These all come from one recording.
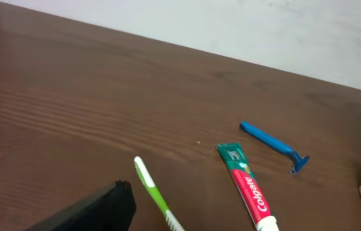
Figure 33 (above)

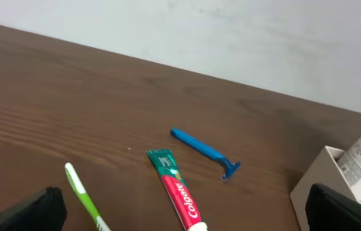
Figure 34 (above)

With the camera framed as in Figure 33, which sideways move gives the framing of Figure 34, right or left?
right
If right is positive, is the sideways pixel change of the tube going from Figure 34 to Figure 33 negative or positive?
positive
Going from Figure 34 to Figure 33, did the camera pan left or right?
left
